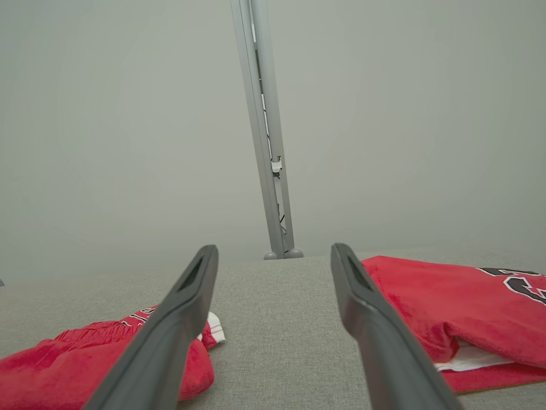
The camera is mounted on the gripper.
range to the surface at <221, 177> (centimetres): 75
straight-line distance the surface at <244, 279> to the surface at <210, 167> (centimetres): 40
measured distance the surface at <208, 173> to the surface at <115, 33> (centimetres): 38
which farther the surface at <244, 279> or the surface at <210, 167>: surface at <210, 167>
